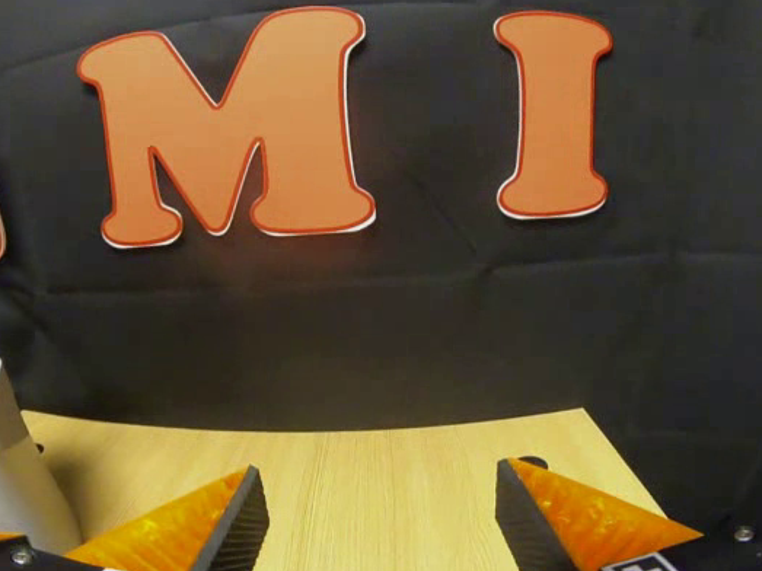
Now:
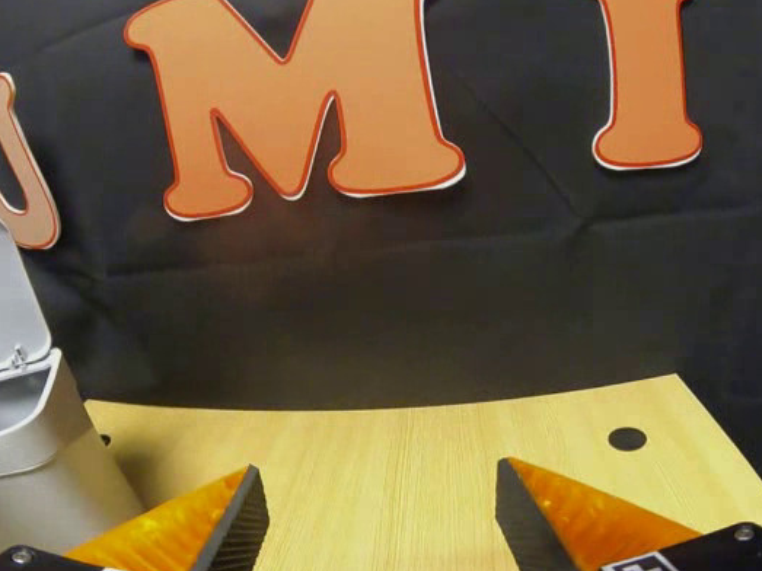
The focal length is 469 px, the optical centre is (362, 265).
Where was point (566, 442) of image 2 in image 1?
[471, 469]
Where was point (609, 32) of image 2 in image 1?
[522, 88]
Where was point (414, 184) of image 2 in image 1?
[328, 227]
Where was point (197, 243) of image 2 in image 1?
[130, 269]
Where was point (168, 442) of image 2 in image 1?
[96, 453]
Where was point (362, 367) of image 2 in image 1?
[276, 392]
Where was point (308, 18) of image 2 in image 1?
[242, 67]
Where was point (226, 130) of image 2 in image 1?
[161, 167]
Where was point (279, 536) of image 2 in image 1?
hidden
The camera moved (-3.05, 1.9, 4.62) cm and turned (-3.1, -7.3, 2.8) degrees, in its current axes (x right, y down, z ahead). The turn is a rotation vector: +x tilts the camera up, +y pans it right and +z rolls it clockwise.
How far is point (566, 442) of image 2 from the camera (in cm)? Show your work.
Match in image 1: (471, 469)
Lens distortion: too large to triangulate
Depth by eye ≈ 52.9 cm
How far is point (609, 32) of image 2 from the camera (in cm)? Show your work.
Match in image 1: (522, 88)
Lens distortion: too large to triangulate
Depth by eye ≈ 42.0 cm
